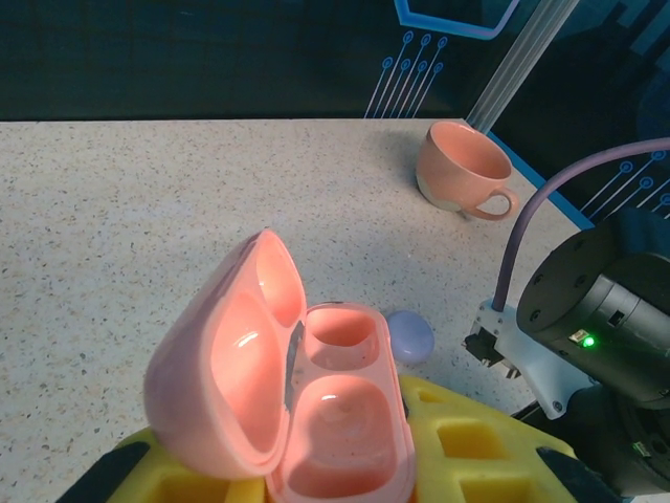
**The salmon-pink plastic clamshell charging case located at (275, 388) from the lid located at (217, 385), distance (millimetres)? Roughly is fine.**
About 17 millimeters

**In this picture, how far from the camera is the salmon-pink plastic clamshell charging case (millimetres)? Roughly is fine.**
About 71 millimeters

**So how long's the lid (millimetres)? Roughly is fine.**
About 43 millimeters

